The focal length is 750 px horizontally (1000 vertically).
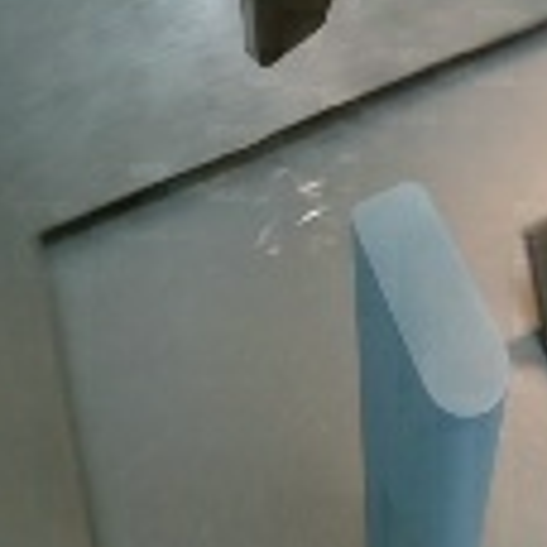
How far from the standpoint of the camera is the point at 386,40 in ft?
1.355

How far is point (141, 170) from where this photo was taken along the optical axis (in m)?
0.398

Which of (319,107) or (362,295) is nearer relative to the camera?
(362,295)

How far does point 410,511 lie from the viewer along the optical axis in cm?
20.4

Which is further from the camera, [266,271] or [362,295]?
[266,271]

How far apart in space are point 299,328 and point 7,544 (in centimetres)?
14.1

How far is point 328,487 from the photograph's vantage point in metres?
0.315

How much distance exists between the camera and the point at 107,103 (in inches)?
15.50

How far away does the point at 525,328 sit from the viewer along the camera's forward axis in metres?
0.339

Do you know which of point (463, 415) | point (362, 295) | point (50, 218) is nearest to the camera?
point (463, 415)

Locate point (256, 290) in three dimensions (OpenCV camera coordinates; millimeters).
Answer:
(-7, 6, 370)

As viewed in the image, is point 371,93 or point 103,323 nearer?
point 103,323

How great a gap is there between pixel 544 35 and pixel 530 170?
87 millimetres

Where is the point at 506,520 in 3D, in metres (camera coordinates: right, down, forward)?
(0.095, 0.076, 0.296)

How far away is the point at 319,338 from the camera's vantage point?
0.352 metres

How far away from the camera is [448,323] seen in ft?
0.541

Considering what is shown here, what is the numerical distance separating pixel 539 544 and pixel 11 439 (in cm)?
21.3

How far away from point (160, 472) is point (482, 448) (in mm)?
193

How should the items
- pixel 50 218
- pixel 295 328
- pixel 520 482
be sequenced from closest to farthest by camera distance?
pixel 520 482
pixel 295 328
pixel 50 218

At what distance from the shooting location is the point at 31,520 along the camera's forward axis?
0.295 m

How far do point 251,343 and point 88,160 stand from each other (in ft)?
0.367

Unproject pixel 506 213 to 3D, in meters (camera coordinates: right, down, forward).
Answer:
(0.119, -0.023, 0.374)

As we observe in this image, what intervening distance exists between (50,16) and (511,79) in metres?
0.245
